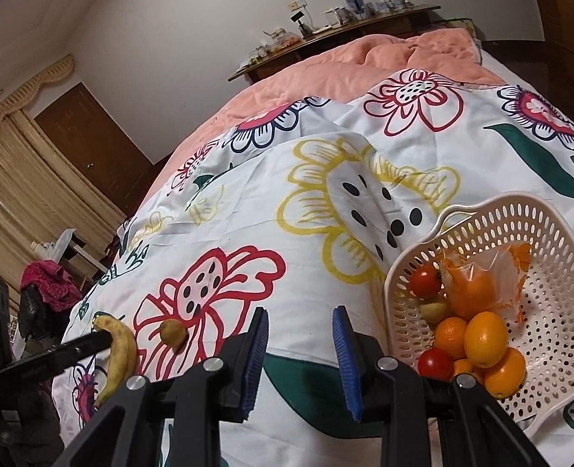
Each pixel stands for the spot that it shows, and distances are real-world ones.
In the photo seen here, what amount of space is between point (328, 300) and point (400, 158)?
0.803 ft

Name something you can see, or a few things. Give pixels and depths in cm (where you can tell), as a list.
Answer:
- plastic-wrapped orange fruit [479,283]: 16.0 cm
- flowered quilt [345,144]: 31.9 cm
- cream basket [559,272]

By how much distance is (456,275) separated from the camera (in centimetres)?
17.6

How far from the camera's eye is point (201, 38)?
2170 millimetres

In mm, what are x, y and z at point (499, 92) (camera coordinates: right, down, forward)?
(410, -289, 334)

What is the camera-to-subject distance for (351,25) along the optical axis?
5.183 feet

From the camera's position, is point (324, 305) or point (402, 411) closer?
point (402, 411)

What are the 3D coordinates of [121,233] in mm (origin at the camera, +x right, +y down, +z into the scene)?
(-561, -6, 763)

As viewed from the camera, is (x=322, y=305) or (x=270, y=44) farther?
(x=270, y=44)

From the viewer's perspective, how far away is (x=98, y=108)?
2776 mm

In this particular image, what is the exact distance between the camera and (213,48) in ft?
7.445

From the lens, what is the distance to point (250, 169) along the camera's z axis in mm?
328

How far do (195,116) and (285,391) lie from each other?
3.499 m

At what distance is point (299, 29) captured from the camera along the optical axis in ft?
6.610

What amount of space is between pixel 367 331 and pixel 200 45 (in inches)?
124.35

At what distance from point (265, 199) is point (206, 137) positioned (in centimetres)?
91.1

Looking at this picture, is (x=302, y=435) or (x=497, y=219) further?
(x=497, y=219)

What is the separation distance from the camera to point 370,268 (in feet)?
0.662
